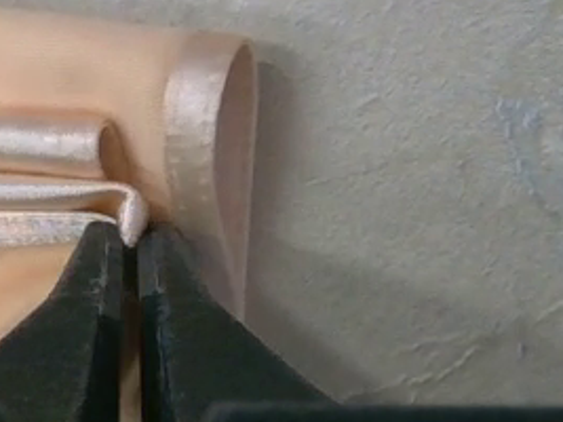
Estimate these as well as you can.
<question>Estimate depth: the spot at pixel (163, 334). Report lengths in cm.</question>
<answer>9.6 cm</answer>
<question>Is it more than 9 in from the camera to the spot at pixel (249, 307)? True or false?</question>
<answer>false</answer>
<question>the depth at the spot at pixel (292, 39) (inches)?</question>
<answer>5.8 in</answer>
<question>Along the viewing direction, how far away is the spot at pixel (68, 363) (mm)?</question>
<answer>87 mm</answer>
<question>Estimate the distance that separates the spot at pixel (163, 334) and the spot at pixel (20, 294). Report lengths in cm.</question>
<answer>7.0 cm</answer>
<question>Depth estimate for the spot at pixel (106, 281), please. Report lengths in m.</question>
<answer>0.113 m</answer>
